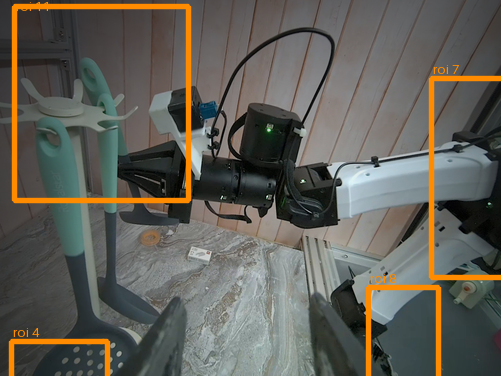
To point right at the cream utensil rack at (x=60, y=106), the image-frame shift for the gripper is up.
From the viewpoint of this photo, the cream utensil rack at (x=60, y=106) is 17 cm away.
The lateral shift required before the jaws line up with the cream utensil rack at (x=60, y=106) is 14 cm left.
